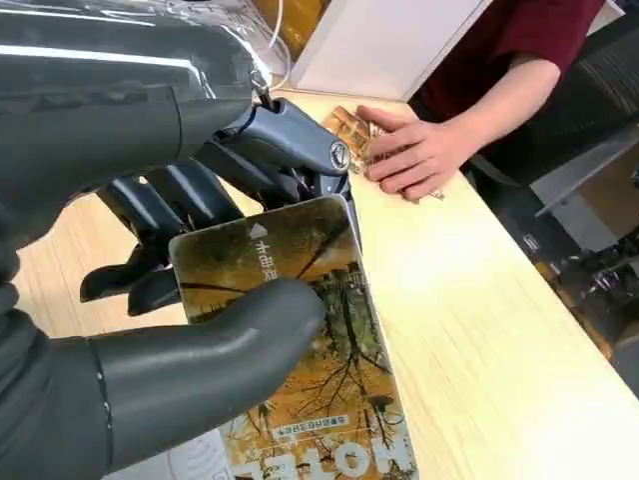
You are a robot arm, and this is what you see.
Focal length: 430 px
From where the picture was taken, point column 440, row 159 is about 477 millimetres away.
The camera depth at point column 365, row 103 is 534 millimetres.
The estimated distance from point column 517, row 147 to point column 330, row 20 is 550 millimetres.
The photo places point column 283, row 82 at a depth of 451 millimetres.
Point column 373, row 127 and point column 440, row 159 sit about 83 millimetres from each other.
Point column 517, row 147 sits 818 millimetres from the camera.
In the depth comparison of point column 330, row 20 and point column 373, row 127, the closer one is point column 330, row 20.
